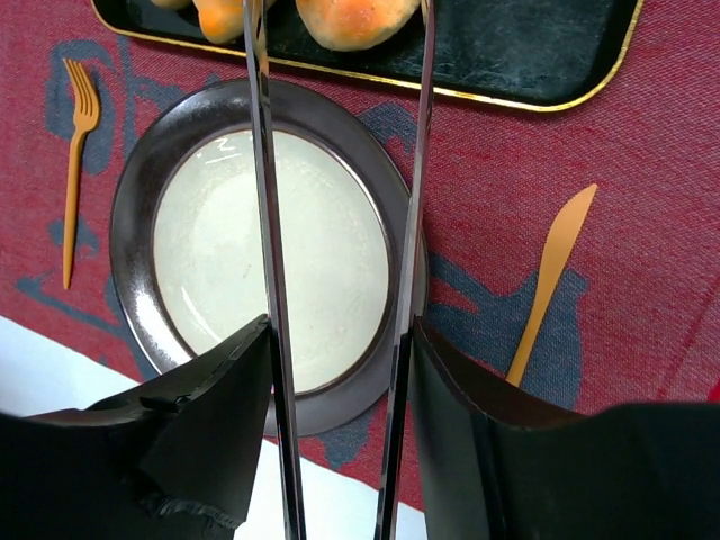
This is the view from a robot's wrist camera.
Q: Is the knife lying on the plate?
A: No, it's on the cloth.
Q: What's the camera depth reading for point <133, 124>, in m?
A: 0.309 metres
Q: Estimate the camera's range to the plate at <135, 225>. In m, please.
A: 0.301 metres
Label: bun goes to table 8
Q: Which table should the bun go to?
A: Table 8
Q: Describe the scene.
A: A pale plate with a dark rim sits on a red and blue patterned cloth, with an orange-tan fork on its left and a matching knife on its right. A dark tray with a gold edge holds baked buns at the top. A gripper with two long metal prongs reaches in from the bottom, over the plate.
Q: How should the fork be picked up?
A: Grip it by the middle of its handle.
